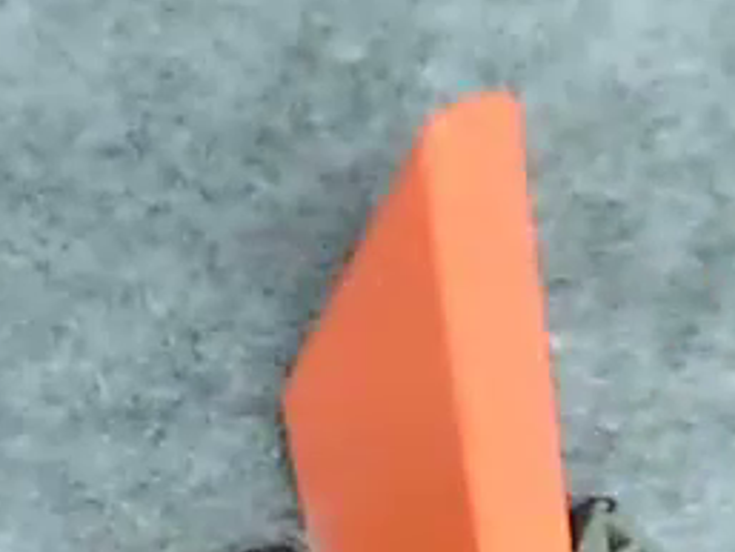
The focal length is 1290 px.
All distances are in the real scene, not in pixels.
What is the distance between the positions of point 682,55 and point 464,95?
1.8cm

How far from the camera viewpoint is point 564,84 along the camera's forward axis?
106 mm

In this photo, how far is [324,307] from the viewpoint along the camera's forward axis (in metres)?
0.112

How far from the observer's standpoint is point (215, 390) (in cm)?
11.5

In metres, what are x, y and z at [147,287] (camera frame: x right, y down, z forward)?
(-0.019, 0.001, 0.112)

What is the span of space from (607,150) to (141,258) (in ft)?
0.132

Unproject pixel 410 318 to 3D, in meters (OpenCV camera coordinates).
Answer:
(0.003, 0.003, 0.095)

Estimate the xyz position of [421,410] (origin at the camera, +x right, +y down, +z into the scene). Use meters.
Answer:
(0.004, 0.010, 0.097)

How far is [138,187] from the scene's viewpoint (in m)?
0.109

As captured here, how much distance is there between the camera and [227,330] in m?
0.113

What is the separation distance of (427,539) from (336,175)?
31 mm

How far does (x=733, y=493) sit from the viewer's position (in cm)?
11.8

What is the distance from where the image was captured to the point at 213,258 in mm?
111

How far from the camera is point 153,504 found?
119 millimetres

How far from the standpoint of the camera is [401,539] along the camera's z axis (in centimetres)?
10.5

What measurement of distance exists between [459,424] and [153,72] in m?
0.038

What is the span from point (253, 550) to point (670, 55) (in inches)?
2.29
